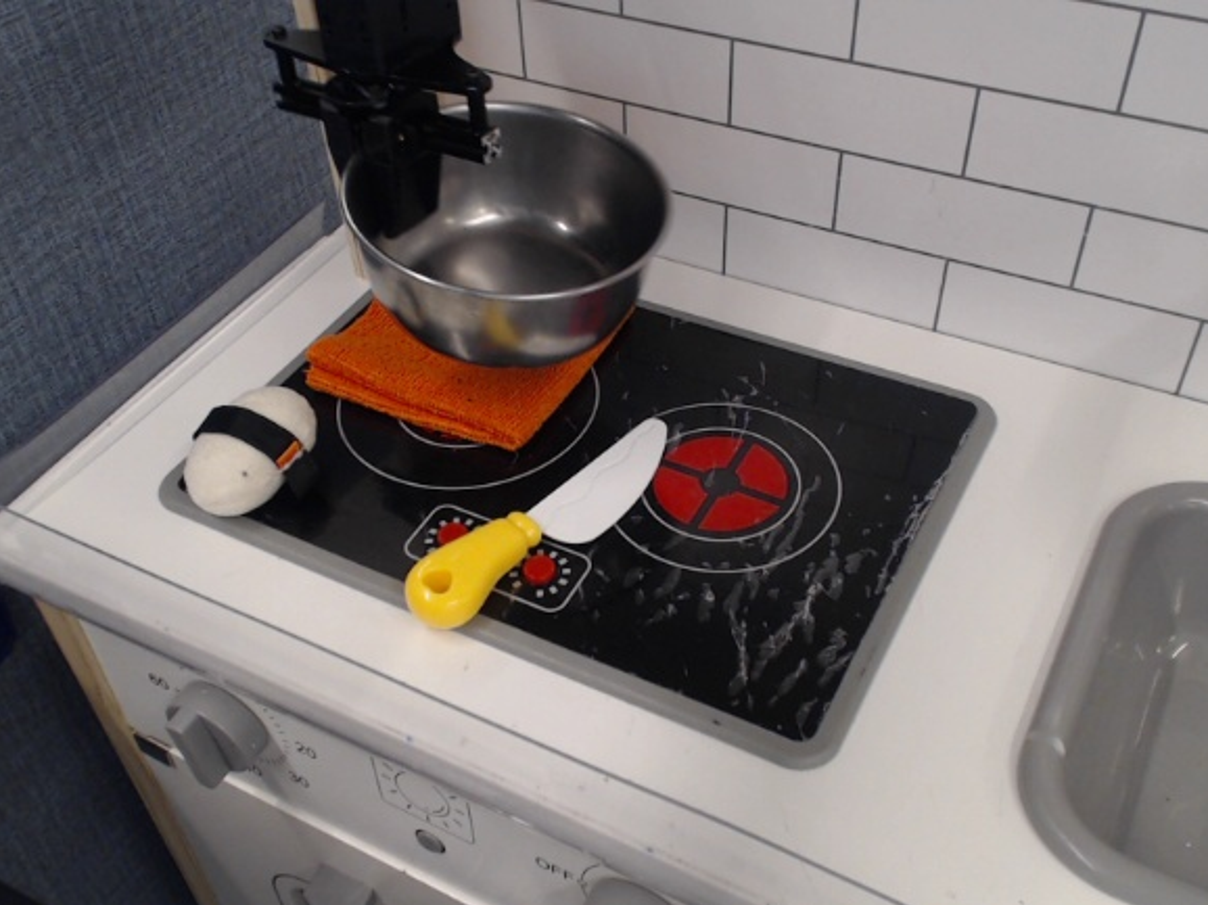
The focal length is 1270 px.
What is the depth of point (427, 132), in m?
0.46
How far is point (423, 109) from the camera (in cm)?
46.3
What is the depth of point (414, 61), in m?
0.45
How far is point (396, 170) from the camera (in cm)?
46.5
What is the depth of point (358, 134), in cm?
47.5
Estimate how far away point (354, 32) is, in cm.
44.1
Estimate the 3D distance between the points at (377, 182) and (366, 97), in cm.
3.3
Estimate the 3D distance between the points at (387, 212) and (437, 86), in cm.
6.1
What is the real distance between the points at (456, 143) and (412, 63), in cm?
3.2
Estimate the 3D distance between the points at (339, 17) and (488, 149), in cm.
6.7
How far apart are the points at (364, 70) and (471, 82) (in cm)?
4.1
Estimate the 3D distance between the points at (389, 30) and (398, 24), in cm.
0.5
